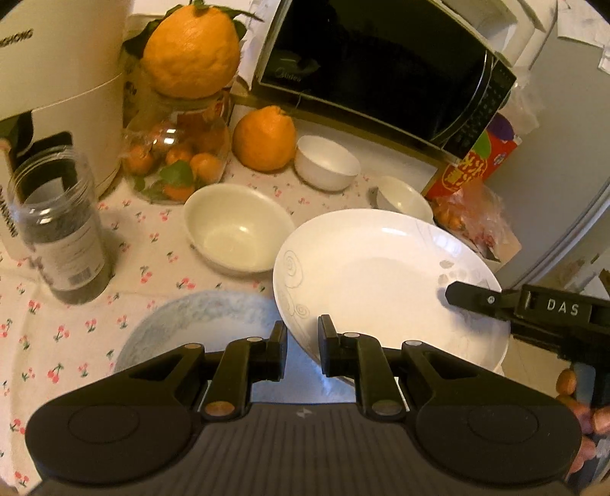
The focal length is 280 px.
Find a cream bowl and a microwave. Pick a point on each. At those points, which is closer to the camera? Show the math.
Cream bowl: at (337, 174), depth: about 39.6 cm
Microwave: at (407, 66), depth: about 34.5 cm
Comparison: 34.5 < 39.6
Closer to the camera: microwave
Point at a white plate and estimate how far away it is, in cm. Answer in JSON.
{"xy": [378, 271], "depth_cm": 21.6}
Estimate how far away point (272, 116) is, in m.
0.356
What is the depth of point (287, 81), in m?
0.352
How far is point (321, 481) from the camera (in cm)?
3.8
